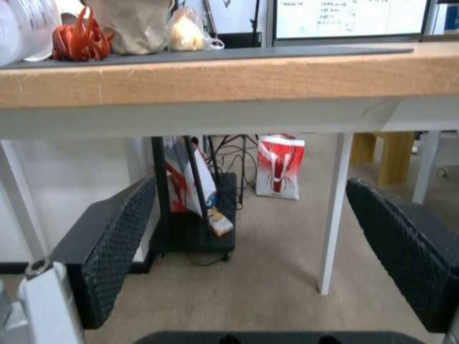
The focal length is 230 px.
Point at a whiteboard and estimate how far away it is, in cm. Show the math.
Pixel: (300, 18)
Opposite edges: (276, 19), (423, 19)
Apparent size = 423 - 276 = 147 px
Real size: about 152.6 cm
Distance = focal length * real size / apparent size = 230 * 152.6 / 147 = 238.8 cm
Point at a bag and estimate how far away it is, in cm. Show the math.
Pixel: (281, 152)
Opposite edges: (257, 163), (298, 168)
Apparent size = sqrt((298 - 257)^2 + (168 - 163)^2) = 41 px
Real size: about 26.7 cm
Distance = focal length * real size / apparent size = 230 * 26.7 / 41 = 149.8 cm
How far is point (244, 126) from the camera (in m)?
0.255
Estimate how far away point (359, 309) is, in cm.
90.6
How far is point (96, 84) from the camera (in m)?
0.172
